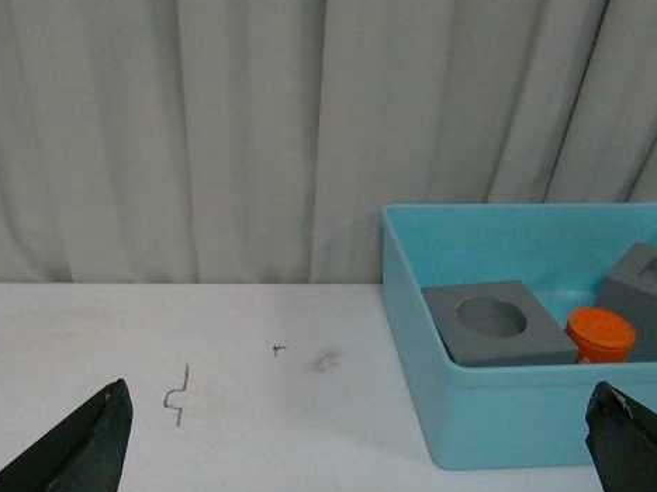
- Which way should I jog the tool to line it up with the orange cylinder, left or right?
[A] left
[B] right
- B
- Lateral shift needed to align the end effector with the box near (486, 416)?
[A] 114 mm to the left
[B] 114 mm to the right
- B
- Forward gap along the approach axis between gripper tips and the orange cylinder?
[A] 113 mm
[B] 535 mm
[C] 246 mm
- C
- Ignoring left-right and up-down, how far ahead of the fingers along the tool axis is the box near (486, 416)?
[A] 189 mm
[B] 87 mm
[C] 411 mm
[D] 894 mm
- A
